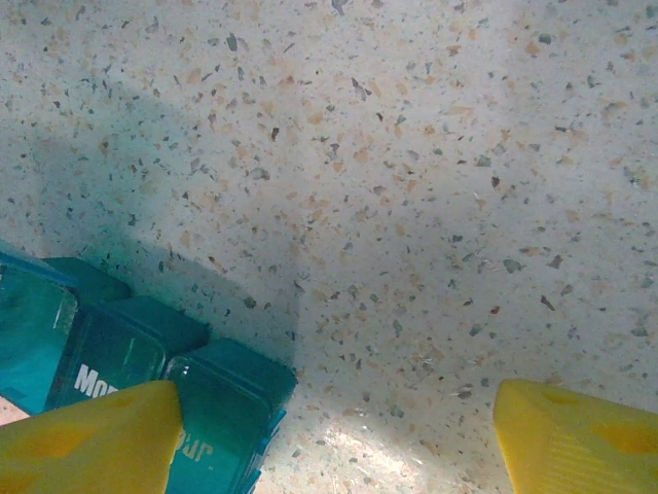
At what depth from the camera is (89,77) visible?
0.414 feet

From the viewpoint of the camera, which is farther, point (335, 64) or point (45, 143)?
point (45, 143)

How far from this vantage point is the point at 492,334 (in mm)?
100

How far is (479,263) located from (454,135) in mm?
33

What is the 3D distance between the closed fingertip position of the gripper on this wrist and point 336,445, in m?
0.026

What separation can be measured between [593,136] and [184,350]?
0.372 ft

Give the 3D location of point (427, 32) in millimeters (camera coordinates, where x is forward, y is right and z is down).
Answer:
(102, 25, -56)

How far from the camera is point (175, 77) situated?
119 millimetres

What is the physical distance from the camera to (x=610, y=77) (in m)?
0.092

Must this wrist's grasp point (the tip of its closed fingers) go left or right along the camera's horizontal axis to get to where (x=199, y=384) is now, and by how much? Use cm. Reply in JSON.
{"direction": "left", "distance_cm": 3.3}

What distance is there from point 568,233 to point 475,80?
1.71 inches

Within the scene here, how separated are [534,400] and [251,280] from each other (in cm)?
7.6

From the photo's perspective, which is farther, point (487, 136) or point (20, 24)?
point (20, 24)

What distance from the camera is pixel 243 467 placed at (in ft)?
0.311

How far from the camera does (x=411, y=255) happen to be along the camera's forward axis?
0.104 m

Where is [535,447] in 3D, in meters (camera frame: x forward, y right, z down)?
(0.077, 0.039, 0.038)

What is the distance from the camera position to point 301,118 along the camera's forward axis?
0.362ft

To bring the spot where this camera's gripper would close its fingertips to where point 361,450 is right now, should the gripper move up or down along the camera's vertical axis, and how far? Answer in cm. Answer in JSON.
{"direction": "down", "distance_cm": 2.0}

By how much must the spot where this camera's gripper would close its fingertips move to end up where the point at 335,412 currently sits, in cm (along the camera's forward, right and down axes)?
(1.8, 0.0, 1.0)

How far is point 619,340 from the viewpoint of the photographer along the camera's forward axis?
0.307 feet

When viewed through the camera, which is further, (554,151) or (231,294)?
(231,294)

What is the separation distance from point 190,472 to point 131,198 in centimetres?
8.0

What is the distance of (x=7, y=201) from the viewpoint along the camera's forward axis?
13.6cm

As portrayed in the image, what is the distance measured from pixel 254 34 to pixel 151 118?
1.57 inches

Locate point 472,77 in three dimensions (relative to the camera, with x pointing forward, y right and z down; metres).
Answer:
(0.100, 0.035, -0.043)
